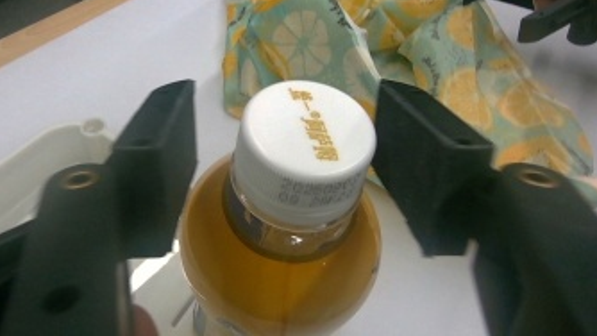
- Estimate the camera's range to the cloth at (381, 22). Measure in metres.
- 0.349 metres.
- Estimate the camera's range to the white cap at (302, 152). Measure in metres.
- 0.077 metres.
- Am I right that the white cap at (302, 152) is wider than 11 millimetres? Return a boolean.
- True
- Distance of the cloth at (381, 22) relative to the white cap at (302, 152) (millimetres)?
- 305 millimetres.
